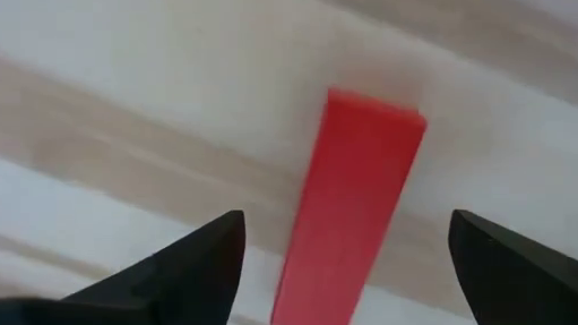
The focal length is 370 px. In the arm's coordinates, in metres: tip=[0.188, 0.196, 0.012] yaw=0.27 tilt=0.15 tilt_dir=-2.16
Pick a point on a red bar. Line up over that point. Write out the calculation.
Red bar: at (346, 224)
Going straight down, the gripper lands at: (350, 205)
Offset right in the picture ≈ -0.001 m
Offset up in the picture ≈ -0.008 m
Picture right, in the arm's axes = (cos(yaw), sin(yaw)) = (cos(0.27), sin(0.27)) = (0.964, 0.267)
Picture up, in the arm's axes = (-sin(yaw), cos(yaw)) = (-0.267, 0.964)
Move = offset right · picture right + offset up · picture up = -0.001 · (0.964, 0.267) + (-0.008) · (-0.267, 0.964) = (0.001, -0.008) m
New position = tip + move = (0.188, 0.196) + (0.001, -0.008) = (0.189, 0.188) m
Length of the move = √(0.001² + (-0.008)²) = 0.008 m
Lined up before moving (within 0.02 m)? 0.008 < 0.02, so yes
